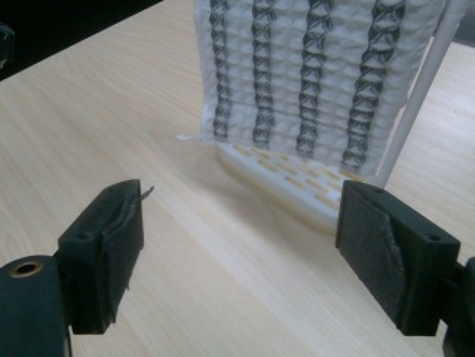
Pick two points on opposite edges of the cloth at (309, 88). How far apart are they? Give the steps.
Physical span: about 13.8 cm
Endpoints: (204, 88), (408, 88)
Span in the image = 408 - 204 = 204 px
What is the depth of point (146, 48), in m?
0.49
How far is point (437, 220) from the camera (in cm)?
25.5
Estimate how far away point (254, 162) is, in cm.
29.4
